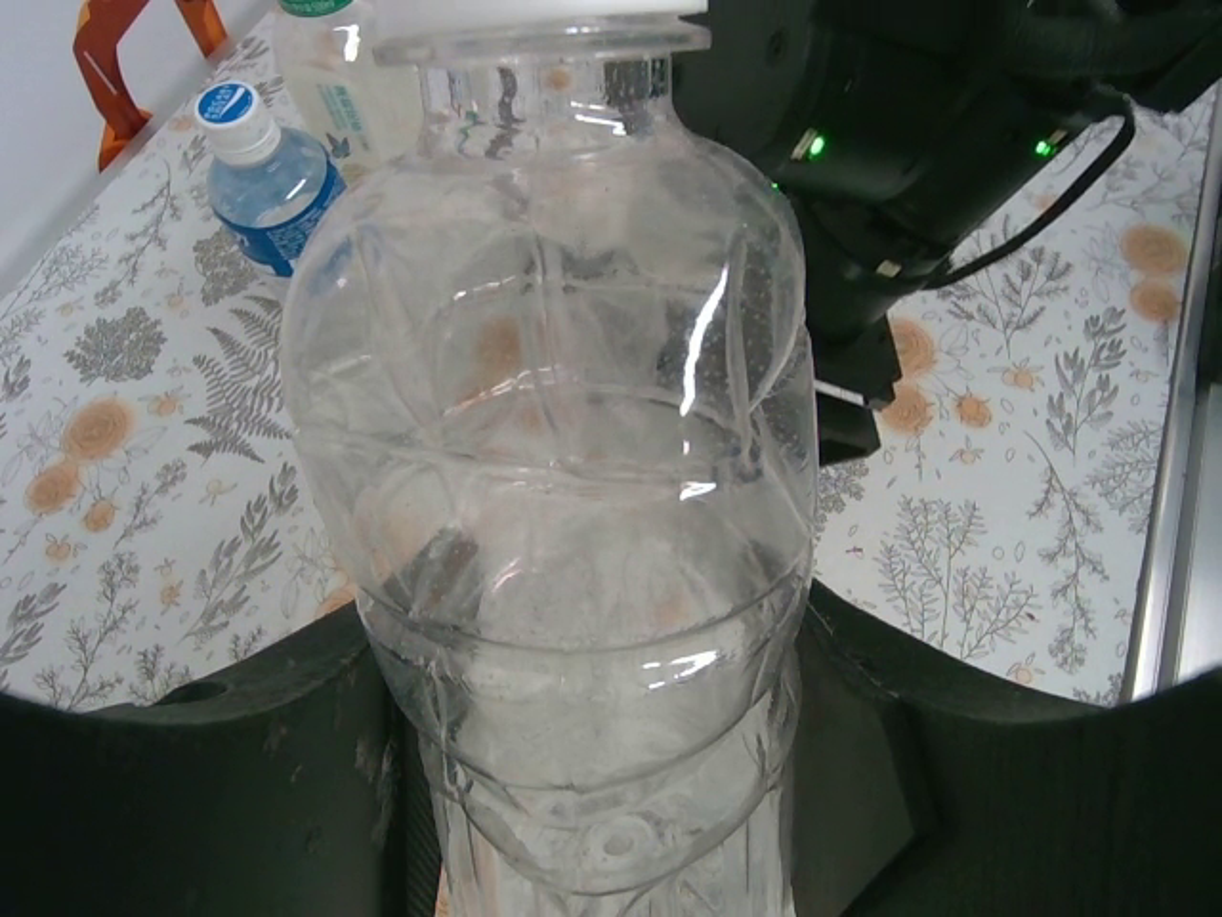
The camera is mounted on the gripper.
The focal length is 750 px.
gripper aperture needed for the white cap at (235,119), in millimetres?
roughly 28 millimeters
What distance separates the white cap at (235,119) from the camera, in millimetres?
roughly 328 millimeters
